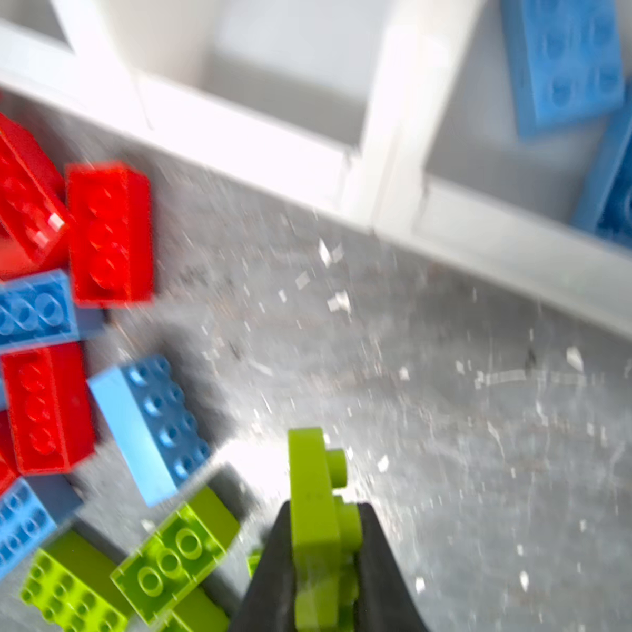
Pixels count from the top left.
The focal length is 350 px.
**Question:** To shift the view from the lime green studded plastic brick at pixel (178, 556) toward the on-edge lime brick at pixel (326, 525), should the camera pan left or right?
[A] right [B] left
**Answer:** A

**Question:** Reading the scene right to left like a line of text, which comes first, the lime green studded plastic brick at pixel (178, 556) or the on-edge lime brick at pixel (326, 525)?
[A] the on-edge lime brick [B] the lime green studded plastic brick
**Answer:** A

